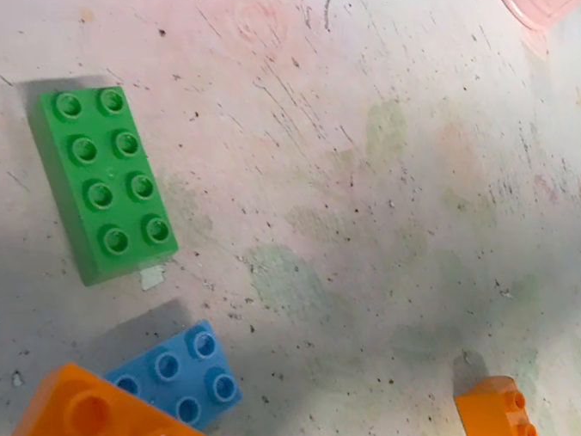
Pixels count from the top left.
Suppose the planner mirrors the frame horizontally. Which side, left or right, holds the lego at pixel (122, 237)? right
Pushing it toward the image centre, which direction does the lego at pixel (122, 237) go: left or right? right
